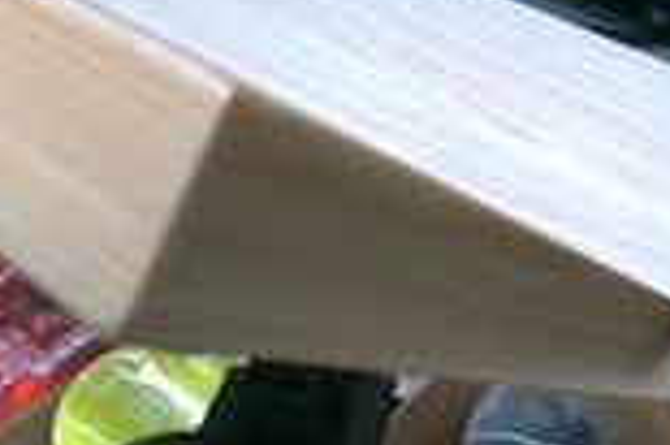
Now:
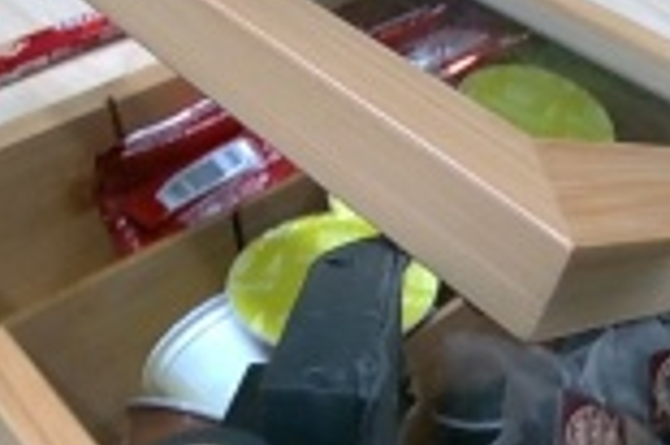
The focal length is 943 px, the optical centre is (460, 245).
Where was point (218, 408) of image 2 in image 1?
out of view
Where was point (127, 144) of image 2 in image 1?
out of view
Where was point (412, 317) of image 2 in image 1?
out of view
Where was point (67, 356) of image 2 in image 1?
out of view
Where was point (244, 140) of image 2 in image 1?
out of view
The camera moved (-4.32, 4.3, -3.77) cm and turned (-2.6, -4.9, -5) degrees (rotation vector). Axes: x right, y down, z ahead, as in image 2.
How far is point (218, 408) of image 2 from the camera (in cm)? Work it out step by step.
Same point in image 1: out of view, so can't triangulate
Estimated depth ≈ 23.9 cm
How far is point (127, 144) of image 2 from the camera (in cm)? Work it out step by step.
Same point in image 1: out of view, so can't triangulate
Estimated depth ≈ 29.6 cm
